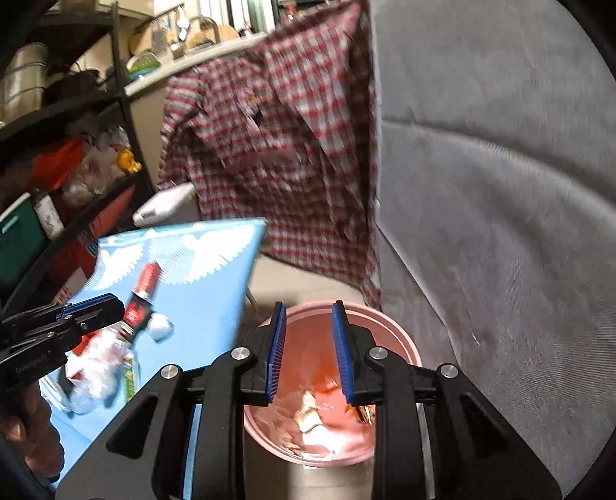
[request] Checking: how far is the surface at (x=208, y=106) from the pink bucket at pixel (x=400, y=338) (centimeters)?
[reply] Looks like 82.8 centimeters.
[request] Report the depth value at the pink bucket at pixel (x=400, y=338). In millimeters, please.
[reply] Approximately 303 millimeters.
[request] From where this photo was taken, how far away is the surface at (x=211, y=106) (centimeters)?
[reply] Somewhere near 62.3 centimeters.
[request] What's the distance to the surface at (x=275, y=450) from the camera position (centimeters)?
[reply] Roughly 19.4 centimeters.
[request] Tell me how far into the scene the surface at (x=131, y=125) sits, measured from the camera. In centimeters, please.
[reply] It's about 64.0 centimeters away.
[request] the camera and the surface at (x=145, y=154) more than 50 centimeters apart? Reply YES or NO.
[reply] YES
